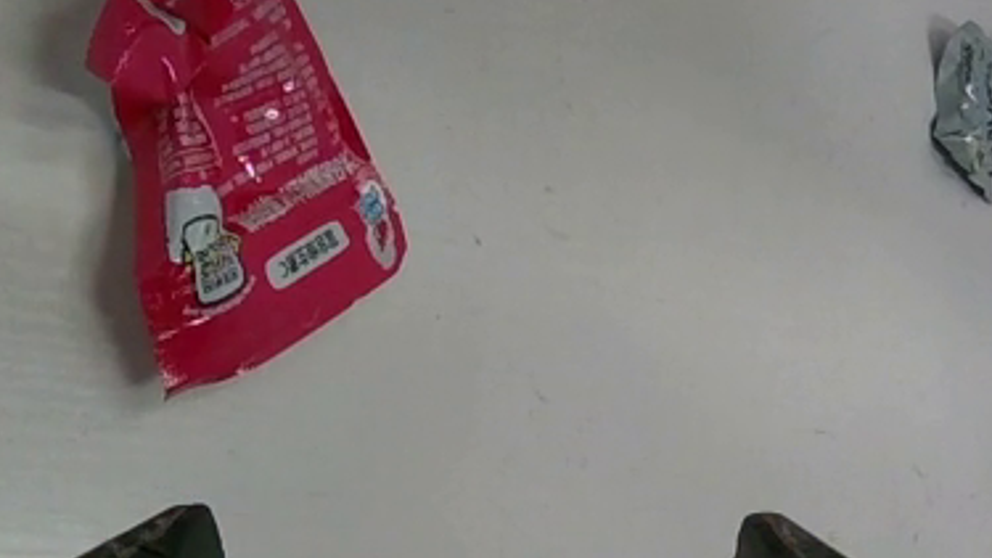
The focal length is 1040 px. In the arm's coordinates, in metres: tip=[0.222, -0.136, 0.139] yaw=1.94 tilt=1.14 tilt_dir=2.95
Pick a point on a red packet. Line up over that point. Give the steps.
Red packet: at (268, 220)
Spot straight below the gripper: (75, 486)
Offset right in the picture ≈ 0.040 m
Offset up in the picture ≈ 0.063 m
Picture right, in the arm's axes = (cos(yaw), sin(yaw)) = (cos(1.94), sin(1.94)) = (-0.361, 0.933)
Picture up, in the arm's axes = (-sin(yaw), cos(yaw)) = (-0.933, -0.361)
Move = offset right · picture right + offset up · picture up = 0.040 · (-0.361, 0.933) + 0.063 · (-0.933, -0.361) = (-0.073, 0.015) m
Target = tip + move = (0.222, -0.136) + (-0.073, 0.015) = (0.149, -0.121) m
Length of the move = √((-0.073)² + 0.015²) = 0.075 m
Lined up before the move (within 0.02 m)? 0.075 ≥ 0.02, so no
